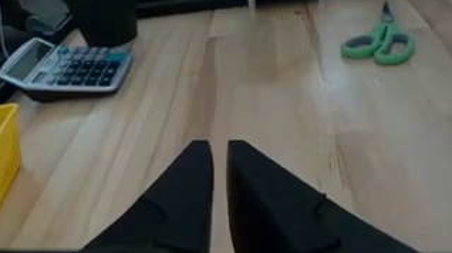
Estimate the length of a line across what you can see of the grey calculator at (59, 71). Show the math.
Real span ≈ 15.0 cm
Opposite edges: (4, 66), (124, 78)
Span in pixels = sqrt((124 - 4)^2 + (78 - 66)^2) = 121 px
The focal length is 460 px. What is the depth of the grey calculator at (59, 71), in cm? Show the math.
Distance from the camera = focal length * real span / span in pixels = 460 * 15.0 / 121 = 57.0 cm
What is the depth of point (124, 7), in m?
0.666
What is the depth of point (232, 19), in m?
0.703
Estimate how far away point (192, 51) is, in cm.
62.2
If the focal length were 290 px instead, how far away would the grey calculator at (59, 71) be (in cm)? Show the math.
Distance from the camera = focal length * real span / span in pixels = 290 * 15.0 / 121 = 36.0 cm
